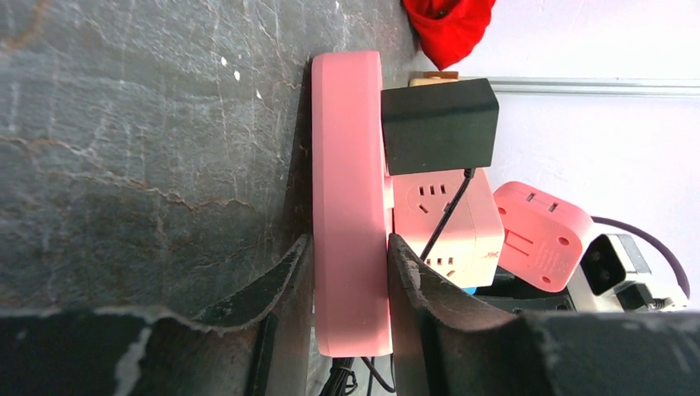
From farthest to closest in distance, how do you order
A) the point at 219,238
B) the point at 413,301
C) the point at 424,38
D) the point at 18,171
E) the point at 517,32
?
the point at 517,32 → the point at 424,38 → the point at 219,238 → the point at 413,301 → the point at 18,171

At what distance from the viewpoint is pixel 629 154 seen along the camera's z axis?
2.458 feet

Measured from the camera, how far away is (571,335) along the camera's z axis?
33mm

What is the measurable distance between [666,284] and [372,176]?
0.907 feet

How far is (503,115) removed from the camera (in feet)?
2.752

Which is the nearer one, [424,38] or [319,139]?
[319,139]

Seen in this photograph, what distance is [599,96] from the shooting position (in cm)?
79.0

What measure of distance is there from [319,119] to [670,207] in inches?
33.71

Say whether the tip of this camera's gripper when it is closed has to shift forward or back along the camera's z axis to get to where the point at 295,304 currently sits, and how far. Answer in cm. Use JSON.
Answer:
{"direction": "back", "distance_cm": 5.5}

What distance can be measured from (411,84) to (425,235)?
28.1 centimetres

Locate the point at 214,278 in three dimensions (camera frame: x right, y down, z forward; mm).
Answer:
(-46, 26, 117)

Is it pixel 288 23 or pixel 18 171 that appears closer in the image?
pixel 18 171

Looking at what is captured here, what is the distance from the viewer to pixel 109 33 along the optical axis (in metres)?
0.075

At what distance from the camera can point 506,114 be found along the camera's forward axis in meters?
0.837

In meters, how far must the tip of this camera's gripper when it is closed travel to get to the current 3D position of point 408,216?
0.040

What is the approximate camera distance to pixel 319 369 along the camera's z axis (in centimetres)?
22.0

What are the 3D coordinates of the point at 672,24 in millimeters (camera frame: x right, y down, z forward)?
(544, -301, 610)

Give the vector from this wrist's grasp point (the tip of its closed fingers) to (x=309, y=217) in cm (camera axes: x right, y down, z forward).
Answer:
(-2.2, -0.9, 3.5)

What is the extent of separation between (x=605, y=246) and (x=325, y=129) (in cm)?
27.0

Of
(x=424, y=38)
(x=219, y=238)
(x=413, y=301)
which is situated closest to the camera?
(x=413, y=301)

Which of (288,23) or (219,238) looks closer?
(219,238)

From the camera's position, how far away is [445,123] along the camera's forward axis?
0.147 metres

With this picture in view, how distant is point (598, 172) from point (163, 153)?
2.875 feet

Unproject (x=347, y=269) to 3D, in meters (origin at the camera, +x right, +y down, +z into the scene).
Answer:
(-0.003, 0.027, 0.137)

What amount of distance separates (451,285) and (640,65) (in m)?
0.883

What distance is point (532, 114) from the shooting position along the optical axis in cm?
82.2

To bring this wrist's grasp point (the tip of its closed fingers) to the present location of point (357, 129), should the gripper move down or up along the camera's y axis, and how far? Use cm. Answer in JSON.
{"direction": "up", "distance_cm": 4.7}
